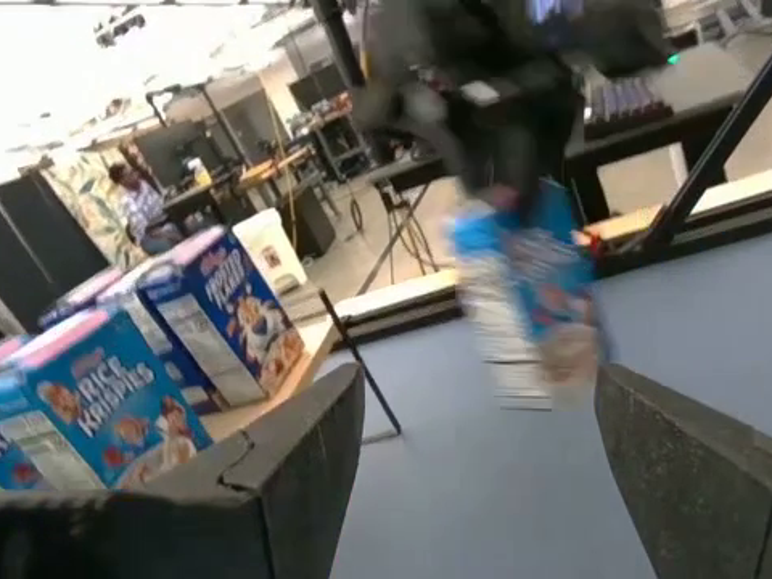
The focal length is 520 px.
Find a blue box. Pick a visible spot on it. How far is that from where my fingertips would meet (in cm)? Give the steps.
Where the fingertips would meet: at (482, 385), depth ≈ 11.0 cm
Blue box: at (206, 290), depth ≈ 37.1 cm
Forward = object depth - fingertip depth = 37.1 - 11.0 = 26.1 cm
Right of the fingertips ≈ -17.2 cm
Down from the fingertips ≈ -2.2 cm
Total distance = √(forward² + right² + down²) = √(26.1² + (-17.2)² + (-2.2)²) = 31.3 cm
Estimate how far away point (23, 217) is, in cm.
467.2
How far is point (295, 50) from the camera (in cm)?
479.6
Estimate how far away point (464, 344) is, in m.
0.650
